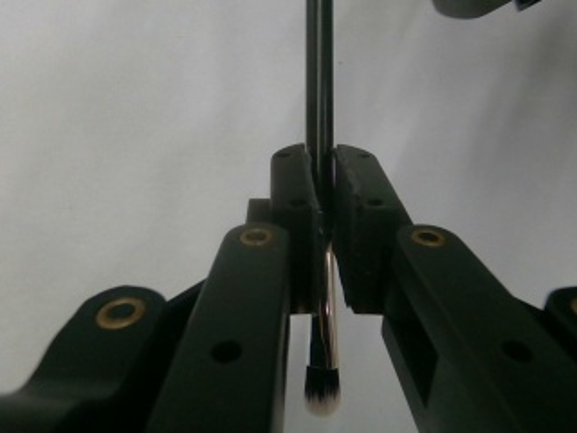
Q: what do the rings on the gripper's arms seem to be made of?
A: brass or a similar metal
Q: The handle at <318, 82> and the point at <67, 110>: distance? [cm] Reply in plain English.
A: 12 cm or so.
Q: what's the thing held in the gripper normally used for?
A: it's a brush, normally used for putting on makeup or paint.
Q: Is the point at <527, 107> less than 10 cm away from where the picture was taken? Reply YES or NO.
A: NO
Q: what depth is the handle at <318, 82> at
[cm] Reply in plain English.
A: The camera is 11 cm from the handle at <318, 82>.
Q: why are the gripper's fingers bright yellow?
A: they're black, not yellow
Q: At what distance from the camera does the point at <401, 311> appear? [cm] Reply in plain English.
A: It's about 8 cm away.
